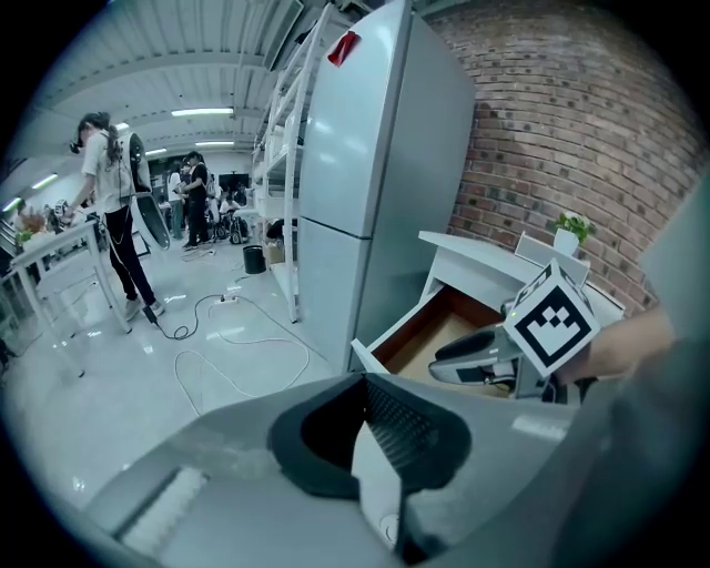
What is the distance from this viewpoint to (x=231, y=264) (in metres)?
1.696

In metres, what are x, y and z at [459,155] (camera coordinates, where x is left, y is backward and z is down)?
(-0.429, -0.538, -0.557)

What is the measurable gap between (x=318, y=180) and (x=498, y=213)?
0.767m

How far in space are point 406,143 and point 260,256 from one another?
1.645 metres

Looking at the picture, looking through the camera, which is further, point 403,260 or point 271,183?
point 271,183

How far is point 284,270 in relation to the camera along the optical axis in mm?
1330

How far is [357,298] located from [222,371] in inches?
30.64

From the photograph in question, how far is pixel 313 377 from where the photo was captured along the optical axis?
74.2cm

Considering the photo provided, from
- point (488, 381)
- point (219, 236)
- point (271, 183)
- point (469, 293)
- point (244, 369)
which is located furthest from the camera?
point (219, 236)

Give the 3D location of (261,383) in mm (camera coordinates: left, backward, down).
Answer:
(454, -655, 452)

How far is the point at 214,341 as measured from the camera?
0.782 m

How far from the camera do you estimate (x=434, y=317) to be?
1.470ft

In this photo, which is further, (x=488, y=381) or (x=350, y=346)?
(x=350, y=346)

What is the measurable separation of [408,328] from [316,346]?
2.220 ft

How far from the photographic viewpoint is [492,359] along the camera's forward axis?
14.0 centimetres

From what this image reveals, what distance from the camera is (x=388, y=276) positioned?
0.606 meters

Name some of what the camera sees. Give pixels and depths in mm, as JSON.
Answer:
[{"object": "drawer", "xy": [427, 340], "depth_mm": 417}, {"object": "grey refrigerator", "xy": [365, 188], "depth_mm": 387}]

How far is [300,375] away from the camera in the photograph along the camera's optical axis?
29.02 inches
